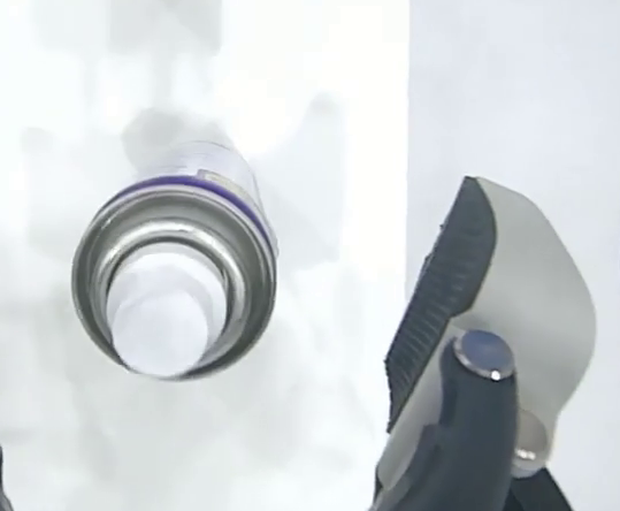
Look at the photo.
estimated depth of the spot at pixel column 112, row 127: 19 cm.
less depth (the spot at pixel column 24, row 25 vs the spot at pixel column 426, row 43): The spot at pixel column 24, row 25.
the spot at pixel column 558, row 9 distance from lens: 74 cm.
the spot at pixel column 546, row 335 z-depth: 8 cm.
